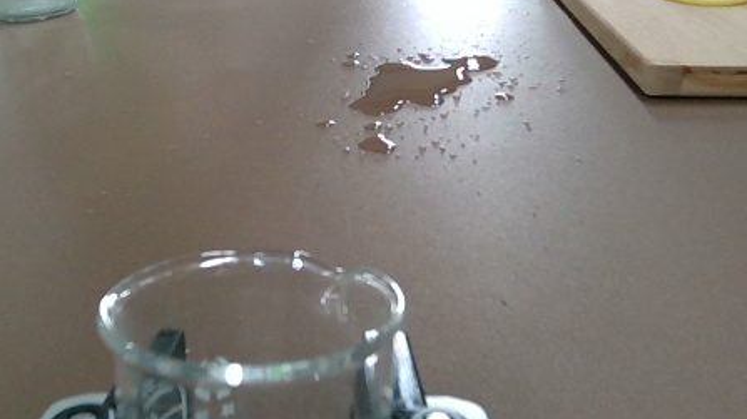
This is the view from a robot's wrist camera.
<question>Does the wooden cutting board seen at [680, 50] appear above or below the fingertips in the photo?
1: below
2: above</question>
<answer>2</answer>
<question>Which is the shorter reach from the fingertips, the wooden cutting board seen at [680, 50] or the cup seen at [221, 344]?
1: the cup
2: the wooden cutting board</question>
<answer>1</answer>
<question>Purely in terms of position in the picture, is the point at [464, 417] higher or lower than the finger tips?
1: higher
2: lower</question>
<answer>2</answer>
